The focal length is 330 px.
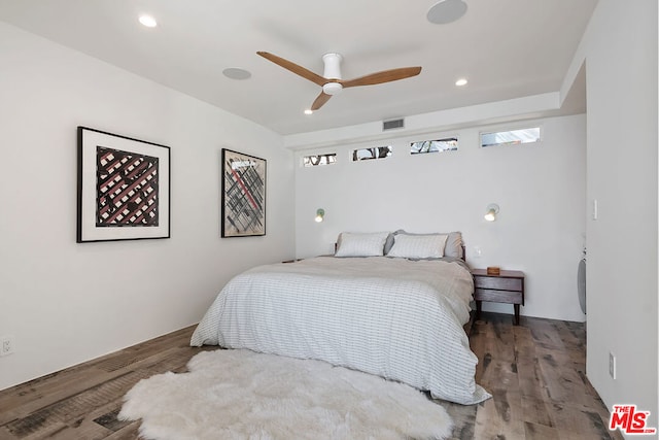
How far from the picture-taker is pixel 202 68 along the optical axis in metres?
2.95

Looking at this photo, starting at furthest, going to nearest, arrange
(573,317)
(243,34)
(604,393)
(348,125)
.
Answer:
1. (348,125)
2. (573,317)
3. (243,34)
4. (604,393)

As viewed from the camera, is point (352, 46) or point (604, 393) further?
point (352, 46)

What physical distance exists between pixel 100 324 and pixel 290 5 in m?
2.87

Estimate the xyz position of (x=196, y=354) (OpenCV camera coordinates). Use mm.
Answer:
(-1099, 1112, 2740)

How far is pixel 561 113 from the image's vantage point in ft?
11.9

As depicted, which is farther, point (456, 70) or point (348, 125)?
point (348, 125)

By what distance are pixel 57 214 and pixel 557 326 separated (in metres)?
4.70

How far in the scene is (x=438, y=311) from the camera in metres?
2.12

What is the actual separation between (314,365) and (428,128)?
3.12 metres

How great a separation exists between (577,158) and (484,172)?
93cm

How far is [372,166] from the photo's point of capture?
4781 millimetres

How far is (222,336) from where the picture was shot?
2830 millimetres

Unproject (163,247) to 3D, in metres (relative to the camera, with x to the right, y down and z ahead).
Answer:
(-1.66, 0.28, 3.33)

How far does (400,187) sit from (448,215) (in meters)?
0.75

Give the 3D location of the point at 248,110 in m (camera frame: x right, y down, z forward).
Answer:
(-0.99, -1.33, 4.05)

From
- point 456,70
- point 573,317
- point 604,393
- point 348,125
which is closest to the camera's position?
point 604,393

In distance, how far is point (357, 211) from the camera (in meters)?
4.86

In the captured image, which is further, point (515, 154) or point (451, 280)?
point (515, 154)

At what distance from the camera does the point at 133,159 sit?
3004 mm

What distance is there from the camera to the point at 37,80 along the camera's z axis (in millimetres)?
2430

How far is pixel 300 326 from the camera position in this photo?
253 cm

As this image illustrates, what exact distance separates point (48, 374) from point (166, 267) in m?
1.20
